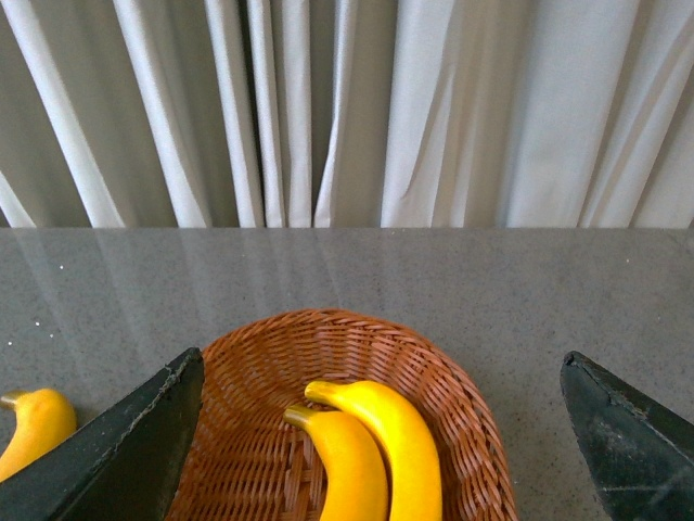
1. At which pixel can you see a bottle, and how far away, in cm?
not in the image
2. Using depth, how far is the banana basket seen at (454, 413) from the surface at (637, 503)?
25 cm
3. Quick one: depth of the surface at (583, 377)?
9 cm
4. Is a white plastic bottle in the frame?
no
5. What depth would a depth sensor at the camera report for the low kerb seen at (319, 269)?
low kerb not found
